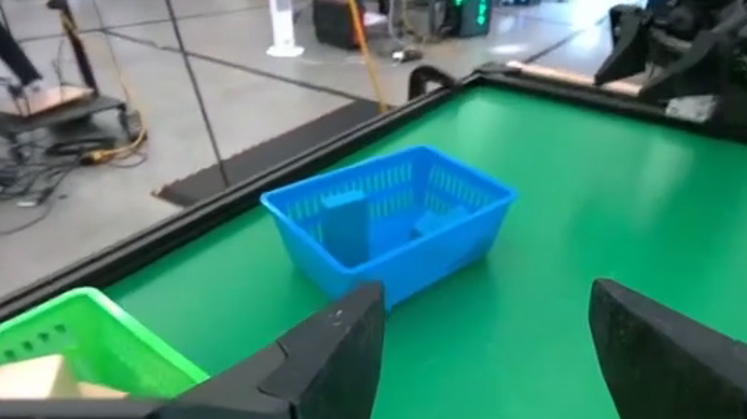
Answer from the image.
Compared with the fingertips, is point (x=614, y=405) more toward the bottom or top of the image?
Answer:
Bottom.
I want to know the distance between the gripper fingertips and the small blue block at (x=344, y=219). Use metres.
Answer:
Approx. 0.230 metres.
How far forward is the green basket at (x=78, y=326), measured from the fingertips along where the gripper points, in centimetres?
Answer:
Approx. 11.4 centimetres.
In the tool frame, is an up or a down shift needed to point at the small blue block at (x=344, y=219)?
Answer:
Down.
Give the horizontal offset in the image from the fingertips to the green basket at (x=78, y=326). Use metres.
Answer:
0.198 metres to the left.
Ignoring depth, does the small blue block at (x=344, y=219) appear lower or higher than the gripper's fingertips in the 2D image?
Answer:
Higher.
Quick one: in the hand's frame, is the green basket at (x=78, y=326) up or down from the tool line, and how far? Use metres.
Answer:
0.076 metres down.
